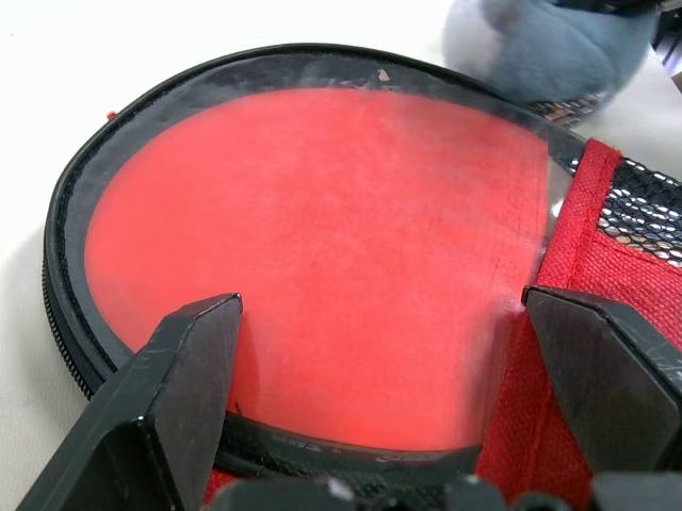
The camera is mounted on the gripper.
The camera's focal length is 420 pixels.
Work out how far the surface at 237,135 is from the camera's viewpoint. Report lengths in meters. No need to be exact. 0.15 m.
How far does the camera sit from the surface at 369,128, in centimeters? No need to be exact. 16 cm.
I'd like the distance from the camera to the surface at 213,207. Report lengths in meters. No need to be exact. 0.13 m.
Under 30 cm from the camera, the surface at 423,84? Yes.
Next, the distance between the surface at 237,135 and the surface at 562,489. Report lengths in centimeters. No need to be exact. 14 cm.
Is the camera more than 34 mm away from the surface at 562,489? Yes.
